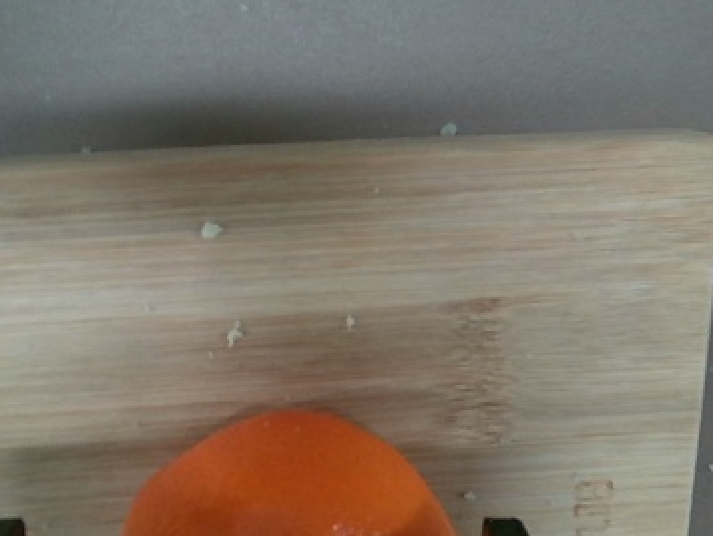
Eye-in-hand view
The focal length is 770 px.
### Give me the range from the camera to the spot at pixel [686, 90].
18.4 cm

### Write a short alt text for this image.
Rounded orange object above a crumb-dotted wooden board on a grey surface.

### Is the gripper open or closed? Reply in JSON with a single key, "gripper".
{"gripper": "open"}

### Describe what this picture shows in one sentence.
A smooth, rounded orange object, only partly in view, is at the bottom of the picture over a light wooden board scattered with pale crumbs, with a grey surface behind it and dark gripper tips at the bottom edge.

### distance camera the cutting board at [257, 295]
17.1 cm

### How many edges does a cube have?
12 edges

